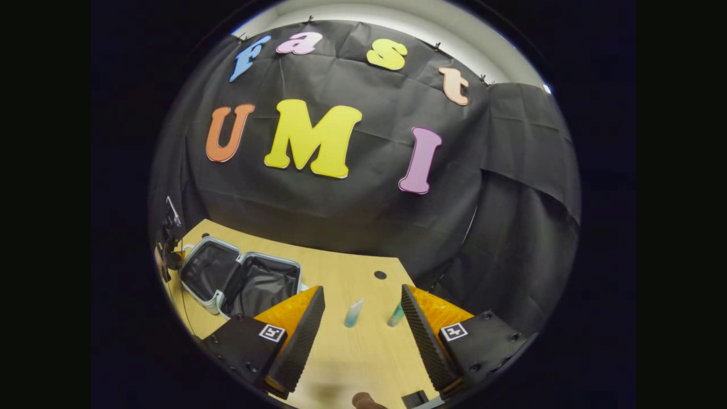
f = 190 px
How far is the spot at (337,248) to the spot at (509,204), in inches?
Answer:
Roughly 36.7 inches.
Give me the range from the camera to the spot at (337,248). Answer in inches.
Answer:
Somewhere near 34.0 inches.
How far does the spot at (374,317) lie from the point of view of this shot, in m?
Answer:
Estimated at 0.533 metres.
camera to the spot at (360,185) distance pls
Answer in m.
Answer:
Approximately 0.737 metres.
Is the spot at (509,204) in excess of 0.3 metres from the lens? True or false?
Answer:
True
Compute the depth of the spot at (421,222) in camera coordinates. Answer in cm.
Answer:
Close to 88.3 centimetres.
